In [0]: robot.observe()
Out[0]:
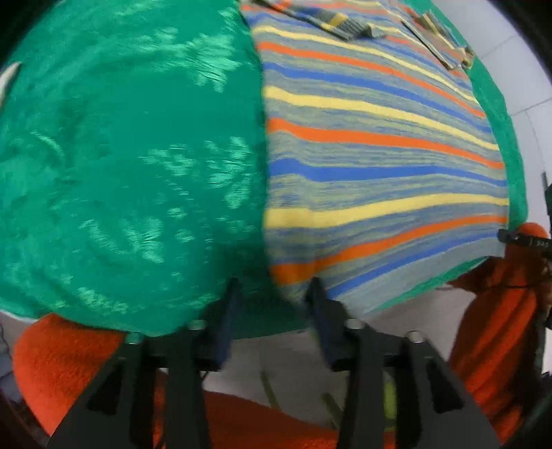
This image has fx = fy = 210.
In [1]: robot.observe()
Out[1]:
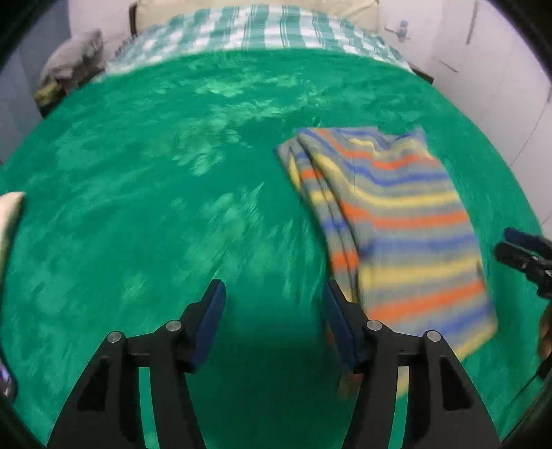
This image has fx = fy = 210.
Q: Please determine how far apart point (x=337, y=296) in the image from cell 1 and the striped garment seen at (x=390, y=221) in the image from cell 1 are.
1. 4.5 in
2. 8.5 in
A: 1
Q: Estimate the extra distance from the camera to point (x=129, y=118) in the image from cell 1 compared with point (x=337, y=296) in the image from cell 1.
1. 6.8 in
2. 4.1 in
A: 1
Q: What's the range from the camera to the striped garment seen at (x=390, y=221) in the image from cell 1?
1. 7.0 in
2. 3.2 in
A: 1
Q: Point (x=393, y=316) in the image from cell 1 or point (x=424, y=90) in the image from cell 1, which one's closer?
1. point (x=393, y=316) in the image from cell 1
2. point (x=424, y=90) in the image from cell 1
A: 1
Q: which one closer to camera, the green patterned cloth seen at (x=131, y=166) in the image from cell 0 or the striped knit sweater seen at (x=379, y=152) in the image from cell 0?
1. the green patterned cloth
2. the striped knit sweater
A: 1
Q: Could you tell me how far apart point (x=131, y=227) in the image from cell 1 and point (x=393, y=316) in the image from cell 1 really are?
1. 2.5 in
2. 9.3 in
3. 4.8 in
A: 2
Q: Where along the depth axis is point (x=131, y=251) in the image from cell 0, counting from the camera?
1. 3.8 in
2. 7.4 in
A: 1
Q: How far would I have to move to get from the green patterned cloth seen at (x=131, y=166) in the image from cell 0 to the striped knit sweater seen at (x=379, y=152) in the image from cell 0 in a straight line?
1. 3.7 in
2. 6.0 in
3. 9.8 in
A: 2
